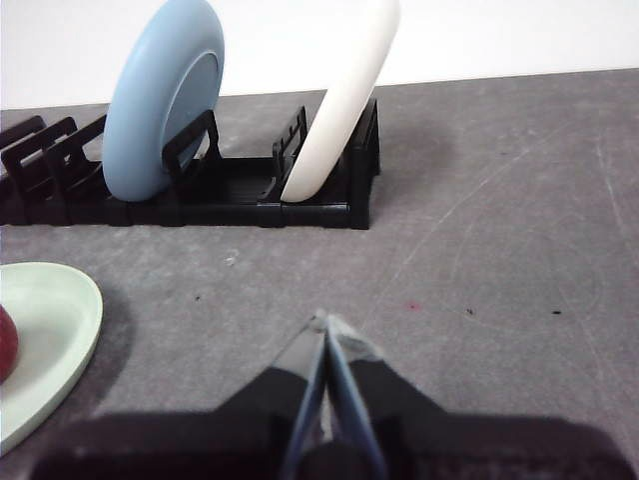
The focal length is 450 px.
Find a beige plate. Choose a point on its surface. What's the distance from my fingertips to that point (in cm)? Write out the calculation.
Where the fingertips would meet: at (327, 325), depth ≈ 13.4 cm
Beige plate: at (344, 91), depth ≈ 29.7 cm
Forward = object depth - fingertip depth = 29.7 - 13.4 = 16.3 cm
Right of the fingertips ≈ 1.2 cm
Down from the fingertips ≈ -12.3 cm
Distance = sqrt(forward^2 + right^2 + down^2) = sqrt(16.3^2 + 1.2^2 + (-12.3)^2) = 20.5 cm
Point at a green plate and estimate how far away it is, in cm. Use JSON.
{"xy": [50, 339], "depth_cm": 31.7}
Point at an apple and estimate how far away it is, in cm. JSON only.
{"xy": [7, 346], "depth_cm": 27.3}
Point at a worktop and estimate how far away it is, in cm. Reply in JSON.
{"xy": [498, 249], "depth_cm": 34.5}
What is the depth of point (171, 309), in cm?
33.1
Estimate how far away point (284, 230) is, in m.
0.41
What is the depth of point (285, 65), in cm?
71.7
